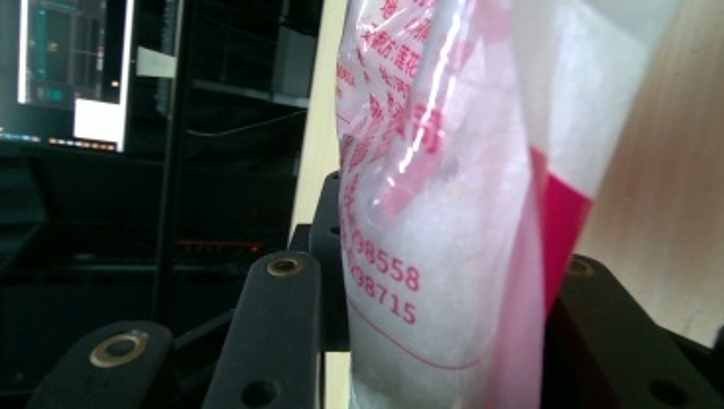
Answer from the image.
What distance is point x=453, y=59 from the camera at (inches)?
2.4 in
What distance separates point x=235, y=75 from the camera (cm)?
162.3 cm
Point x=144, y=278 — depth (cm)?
160.1 cm
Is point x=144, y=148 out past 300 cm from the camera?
no
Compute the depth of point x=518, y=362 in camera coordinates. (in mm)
61 mm
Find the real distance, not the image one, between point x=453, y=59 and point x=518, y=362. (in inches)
1.8 in
